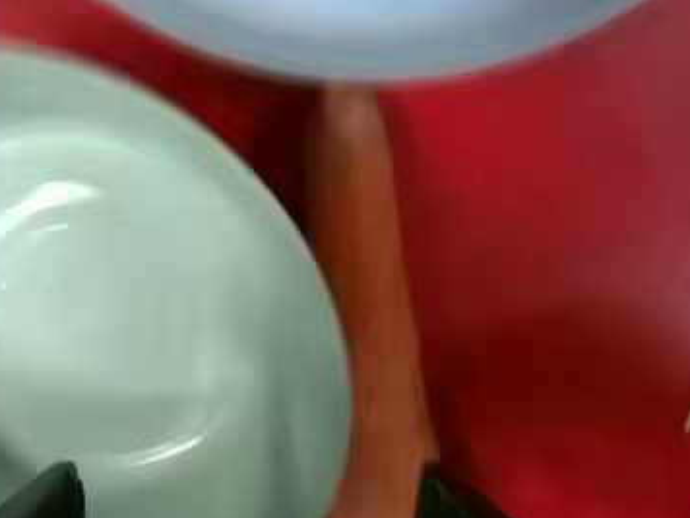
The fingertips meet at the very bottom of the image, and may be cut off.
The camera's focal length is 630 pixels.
Report fingertip-to-orange carrot located at column 371, row 309 range.
a) 5.3 centimetres b) 2.8 centimetres
a
